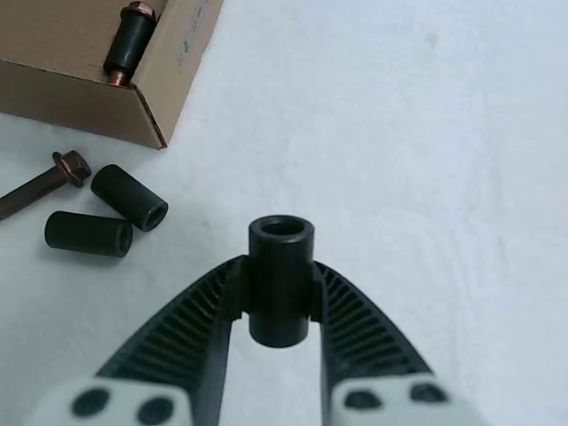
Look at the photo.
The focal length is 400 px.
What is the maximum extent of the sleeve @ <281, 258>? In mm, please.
43 millimetres.

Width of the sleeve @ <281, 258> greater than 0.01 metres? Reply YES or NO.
YES.

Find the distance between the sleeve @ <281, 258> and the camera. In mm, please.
120 millimetres.

